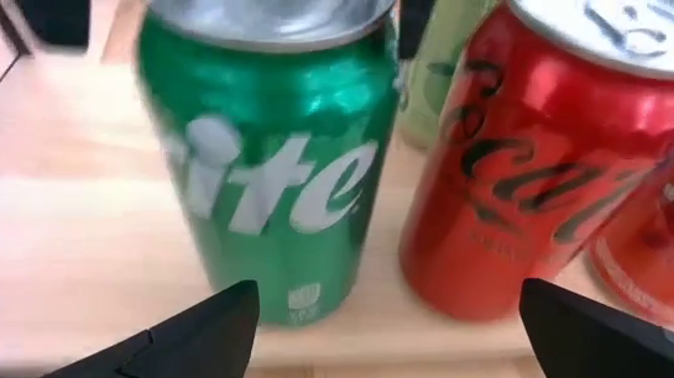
Prompt: Does reaching the green can seen at (424, 84) mean moving the hand left or right?
Response: Relative to the gripper, the green can seen at (424, 84) is on the right.

Prompt: Wrist camera view: which way, up or down, to aim the gripper at the green can seen at (424, 84)?
Response: The gripper, to aim squarely at the green can seen at (424, 84), must move in the image up.

Prompt: Give the lateral move that would center the gripper on the red can seen at (672, 251).
Response: Seen from the wrist camera, the red can seen at (672, 251) is offset from the fingertips by 11.7 cm to the right.

Prompt: how far ahead of the gripper tips is the green can seen at (424, 84) along its axis
Response: The approach-axis offset between the TCP and the green can seen at (424, 84) is 13.1 cm.

